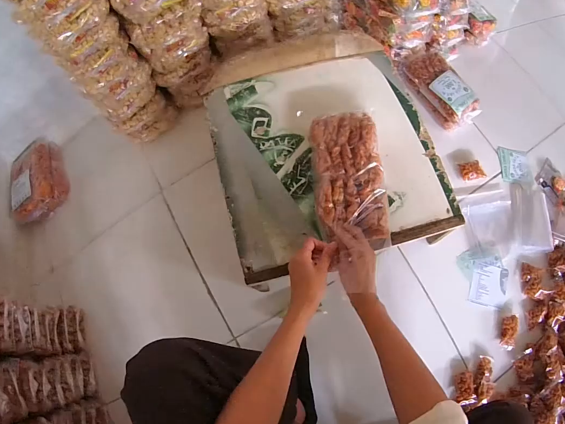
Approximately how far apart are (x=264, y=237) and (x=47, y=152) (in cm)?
75.1

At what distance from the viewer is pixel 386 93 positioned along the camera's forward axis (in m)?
0.595

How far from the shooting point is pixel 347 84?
607mm

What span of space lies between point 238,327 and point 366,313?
0.328 metres

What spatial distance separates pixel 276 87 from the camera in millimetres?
618

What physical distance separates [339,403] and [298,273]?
336 mm

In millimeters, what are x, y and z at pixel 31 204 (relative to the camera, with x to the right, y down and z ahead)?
(-705, -47, 744)

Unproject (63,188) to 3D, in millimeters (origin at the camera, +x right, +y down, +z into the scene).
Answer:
(-626, -88, 807)

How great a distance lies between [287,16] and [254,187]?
1.683 ft

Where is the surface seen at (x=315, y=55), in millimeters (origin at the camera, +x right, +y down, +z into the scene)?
(68, -318, 616)

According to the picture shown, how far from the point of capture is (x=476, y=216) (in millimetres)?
678

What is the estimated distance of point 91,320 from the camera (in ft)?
2.267

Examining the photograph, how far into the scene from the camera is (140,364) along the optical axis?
31.3 cm

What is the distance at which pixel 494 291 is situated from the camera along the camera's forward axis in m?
0.627

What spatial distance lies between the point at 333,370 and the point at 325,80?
57.3 cm

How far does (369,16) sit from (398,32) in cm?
8.4

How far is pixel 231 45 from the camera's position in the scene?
0.748m

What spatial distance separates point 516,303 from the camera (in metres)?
0.605
